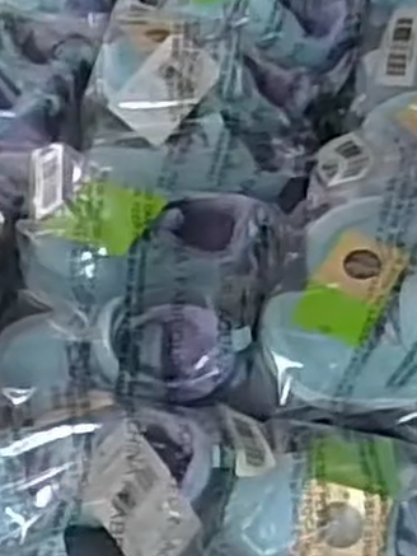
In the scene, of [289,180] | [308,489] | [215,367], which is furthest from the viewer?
[289,180]

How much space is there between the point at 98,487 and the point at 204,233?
189 millimetres

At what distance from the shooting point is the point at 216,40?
70.9cm

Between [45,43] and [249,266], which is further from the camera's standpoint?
[45,43]

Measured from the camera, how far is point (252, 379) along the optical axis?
0.591 meters

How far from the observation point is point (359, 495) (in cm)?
47.4

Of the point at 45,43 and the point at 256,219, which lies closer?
the point at 256,219

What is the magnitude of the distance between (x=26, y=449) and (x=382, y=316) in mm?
221

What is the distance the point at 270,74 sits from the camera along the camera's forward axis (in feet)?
2.377

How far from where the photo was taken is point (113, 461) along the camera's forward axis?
1.575 ft

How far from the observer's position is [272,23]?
0.753 m

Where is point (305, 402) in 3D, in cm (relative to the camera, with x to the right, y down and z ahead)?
(6.0, 7.7, 58.0)

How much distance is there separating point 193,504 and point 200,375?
85 mm

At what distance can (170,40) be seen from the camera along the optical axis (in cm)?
70.8

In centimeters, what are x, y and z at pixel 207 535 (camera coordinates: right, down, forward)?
(0.0, 13.8, 50.3)

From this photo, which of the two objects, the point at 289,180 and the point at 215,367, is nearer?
the point at 215,367

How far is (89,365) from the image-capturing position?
57.6cm

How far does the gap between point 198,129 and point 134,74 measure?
0.064m

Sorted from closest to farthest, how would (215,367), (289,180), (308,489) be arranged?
1. (308,489)
2. (215,367)
3. (289,180)

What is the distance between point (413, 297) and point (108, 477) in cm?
21.4

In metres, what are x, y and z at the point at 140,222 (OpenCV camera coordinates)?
(-0.041, -0.034, 0.577)

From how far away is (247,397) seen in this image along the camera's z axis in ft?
1.943

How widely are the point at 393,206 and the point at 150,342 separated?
0.169m
